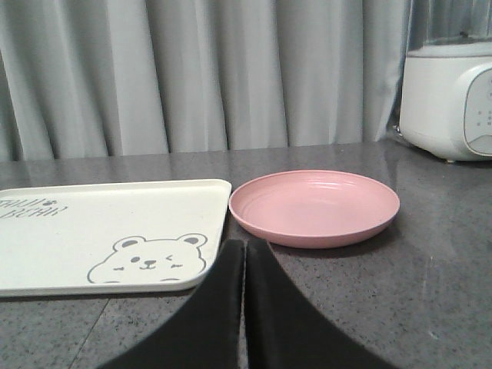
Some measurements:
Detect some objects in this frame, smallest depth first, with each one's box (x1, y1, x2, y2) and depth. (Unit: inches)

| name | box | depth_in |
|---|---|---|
| white cutting board | [0, 179, 231, 297] | 17.3 |
| pink plate | [229, 170, 400, 248] | 19.0 |
| white kitchen appliance | [400, 0, 492, 161] | 23.2 |
| gray curtain | [0, 0, 409, 161] | 30.2 |

